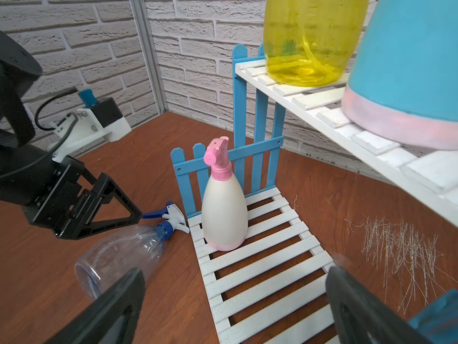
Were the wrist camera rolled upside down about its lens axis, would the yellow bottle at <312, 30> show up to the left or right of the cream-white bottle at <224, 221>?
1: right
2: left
2
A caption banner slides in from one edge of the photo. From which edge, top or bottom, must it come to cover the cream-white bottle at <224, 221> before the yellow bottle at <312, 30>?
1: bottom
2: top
1
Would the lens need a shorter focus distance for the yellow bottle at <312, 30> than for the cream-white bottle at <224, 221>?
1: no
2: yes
2
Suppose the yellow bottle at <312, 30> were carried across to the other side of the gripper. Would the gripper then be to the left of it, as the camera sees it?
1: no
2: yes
1
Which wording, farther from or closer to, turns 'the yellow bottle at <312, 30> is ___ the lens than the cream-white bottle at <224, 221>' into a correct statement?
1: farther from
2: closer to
2
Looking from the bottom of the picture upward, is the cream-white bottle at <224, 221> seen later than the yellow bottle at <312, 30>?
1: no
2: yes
1
